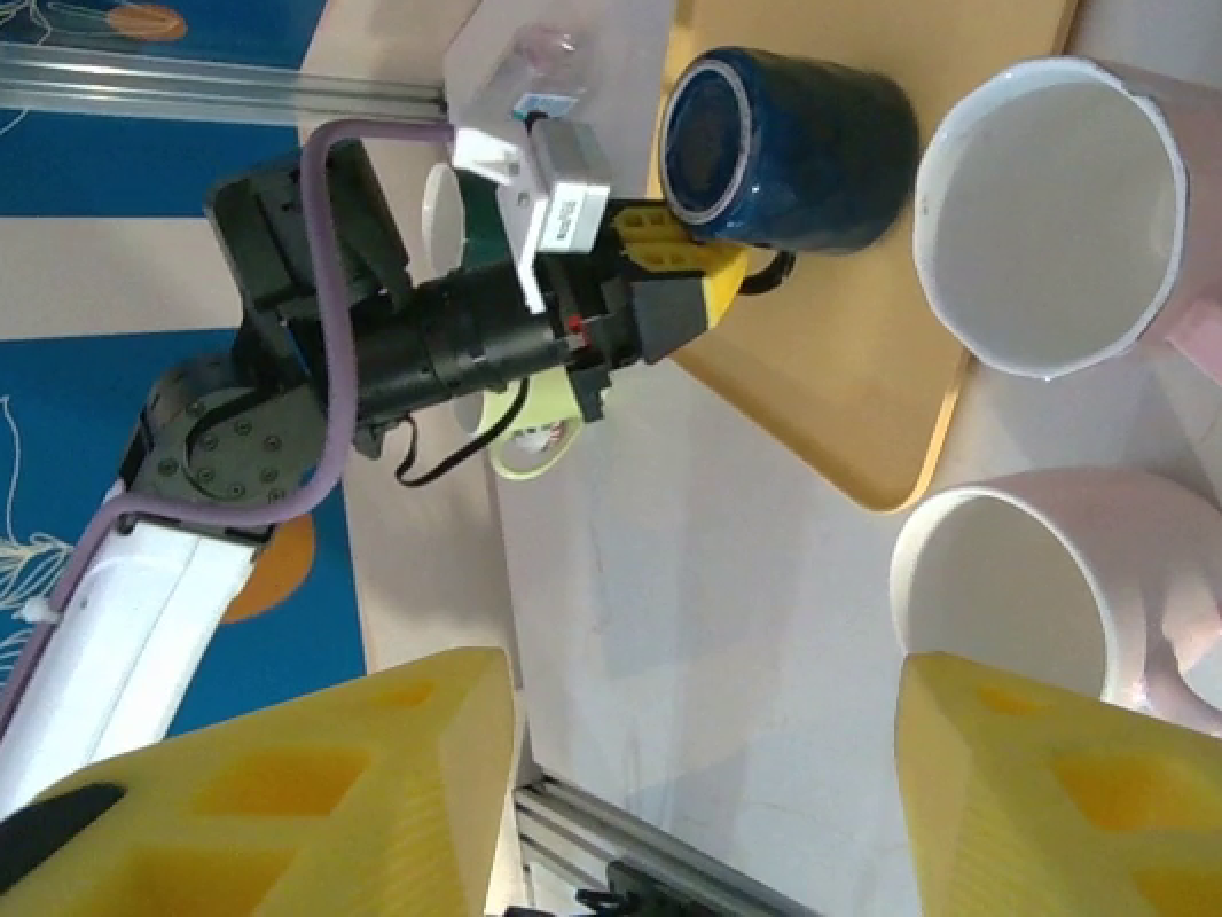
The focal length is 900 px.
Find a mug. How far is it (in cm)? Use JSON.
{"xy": [801, 150], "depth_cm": 37.2}
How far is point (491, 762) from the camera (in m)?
0.086
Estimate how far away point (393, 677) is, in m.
0.083
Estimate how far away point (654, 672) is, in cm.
65.2
